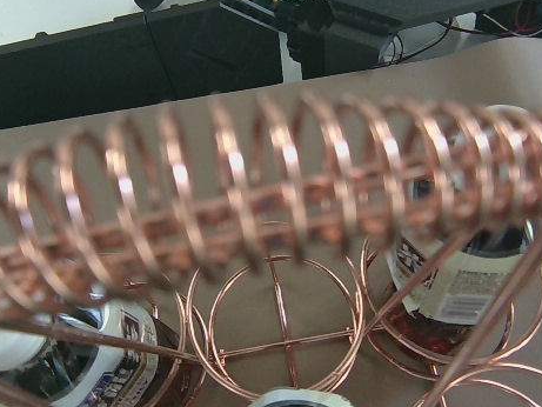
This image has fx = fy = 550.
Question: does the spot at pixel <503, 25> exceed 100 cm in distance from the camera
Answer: no

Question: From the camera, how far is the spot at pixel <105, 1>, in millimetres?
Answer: I'd say 665 mm.

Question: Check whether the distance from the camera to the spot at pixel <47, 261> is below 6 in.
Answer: yes

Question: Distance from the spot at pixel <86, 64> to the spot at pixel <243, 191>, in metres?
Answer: About 0.415 m, straight-line.

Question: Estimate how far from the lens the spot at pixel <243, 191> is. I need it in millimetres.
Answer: 97 mm.

